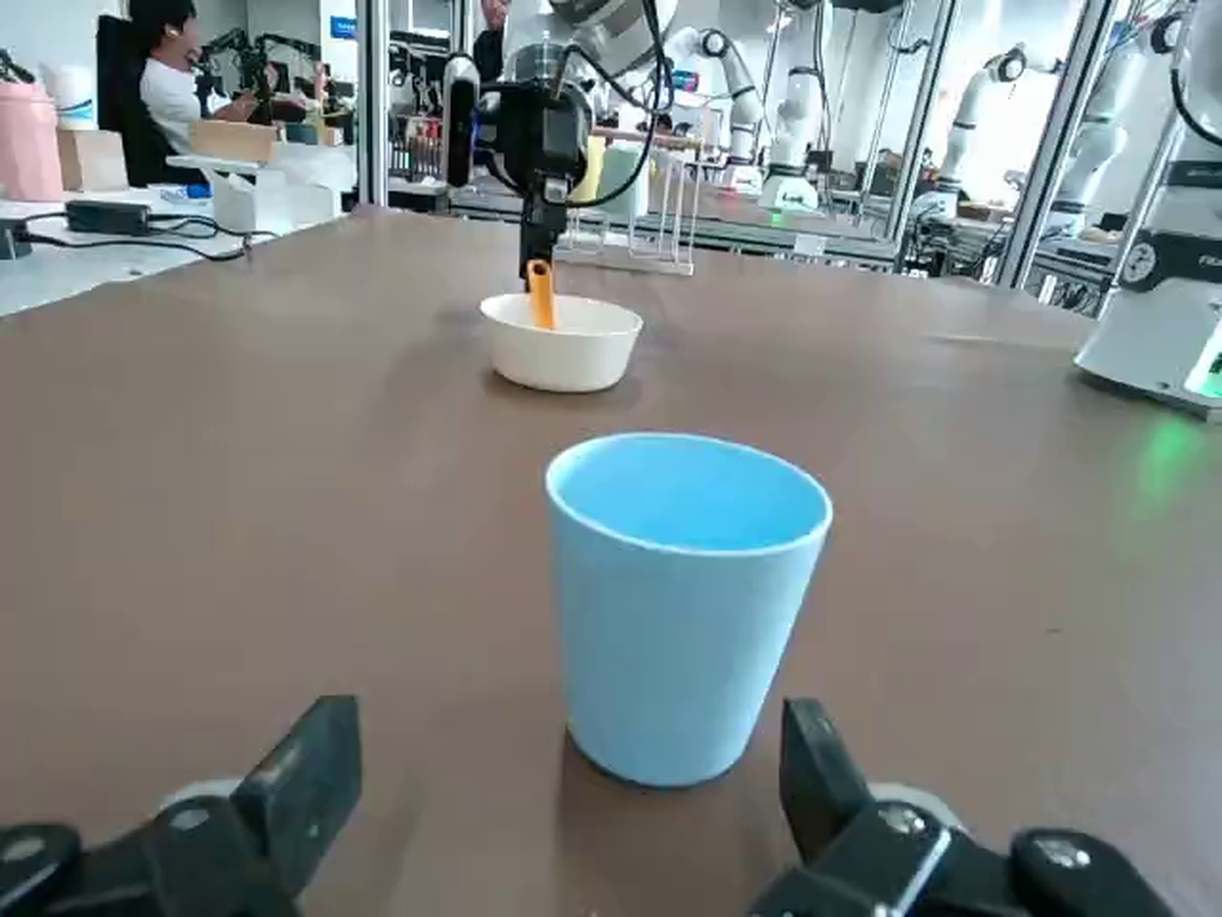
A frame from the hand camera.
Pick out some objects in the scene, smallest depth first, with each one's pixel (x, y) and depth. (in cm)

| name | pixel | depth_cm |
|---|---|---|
| light blue cup | [684, 564] | 17.0 |
| white bowl | [590, 346] | 50.0 |
| black power adapter | [83, 216] | 89.5 |
| cardboard box | [88, 159] | 119.7 |

